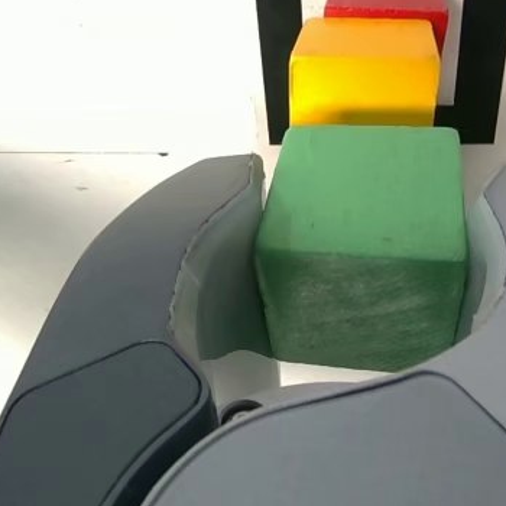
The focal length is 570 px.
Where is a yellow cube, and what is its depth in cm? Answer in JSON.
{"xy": [359, 71], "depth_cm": 14.8}
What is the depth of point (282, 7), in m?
0.225
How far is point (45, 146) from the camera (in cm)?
28.2
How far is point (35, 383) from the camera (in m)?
0.072
